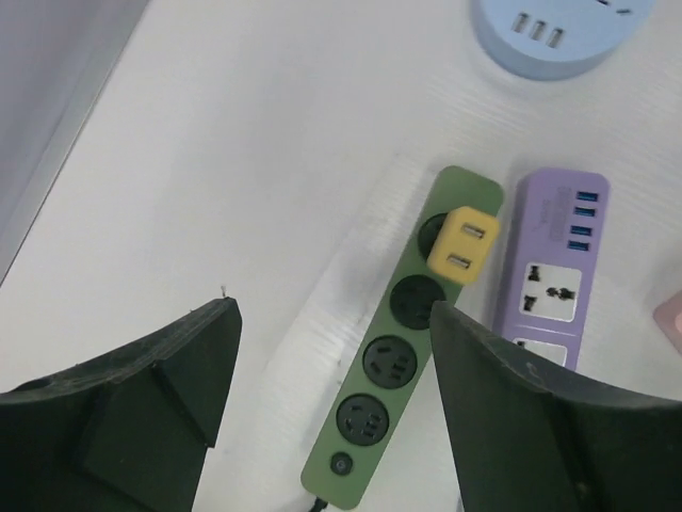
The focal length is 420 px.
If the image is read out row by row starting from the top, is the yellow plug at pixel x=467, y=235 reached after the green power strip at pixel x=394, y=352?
No
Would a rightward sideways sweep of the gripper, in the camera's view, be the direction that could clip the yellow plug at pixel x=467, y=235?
Yes
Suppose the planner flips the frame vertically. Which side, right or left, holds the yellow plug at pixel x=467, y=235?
Right
